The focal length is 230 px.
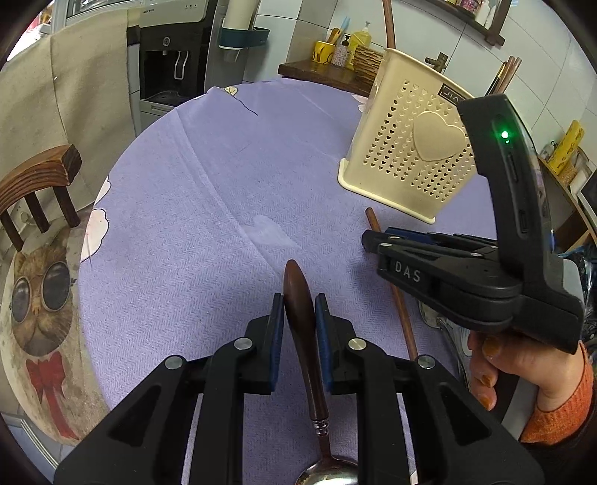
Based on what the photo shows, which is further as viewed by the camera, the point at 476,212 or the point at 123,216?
the point at 476,212

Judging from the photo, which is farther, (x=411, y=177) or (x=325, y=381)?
(x=411, y=177)

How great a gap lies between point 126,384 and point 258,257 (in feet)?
0.439

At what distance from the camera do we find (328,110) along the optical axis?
0.362 metres

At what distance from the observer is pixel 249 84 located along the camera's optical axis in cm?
36.5

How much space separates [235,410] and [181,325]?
9.6 cm

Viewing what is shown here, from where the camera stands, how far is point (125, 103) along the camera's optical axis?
1.832 ft

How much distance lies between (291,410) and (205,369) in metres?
0.075

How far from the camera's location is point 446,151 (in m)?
0.174

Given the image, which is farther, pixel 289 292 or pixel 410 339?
pixel 410 339

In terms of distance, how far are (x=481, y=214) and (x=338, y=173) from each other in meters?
0.283

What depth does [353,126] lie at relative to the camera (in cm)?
34.9

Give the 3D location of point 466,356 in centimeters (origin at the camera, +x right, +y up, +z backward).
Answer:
(15.8, -10.8, -15.2)

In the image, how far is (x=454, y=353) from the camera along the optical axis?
153 mm

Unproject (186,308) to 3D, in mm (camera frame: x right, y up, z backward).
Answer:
(-73, -44, -132)

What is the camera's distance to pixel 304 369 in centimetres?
11.2

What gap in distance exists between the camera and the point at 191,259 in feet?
0.499

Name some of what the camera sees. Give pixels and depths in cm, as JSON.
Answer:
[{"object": "purple tablecloth", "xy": [194, 231], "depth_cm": 16.6}, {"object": "spoon", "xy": [304, 328], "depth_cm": 11.3}]
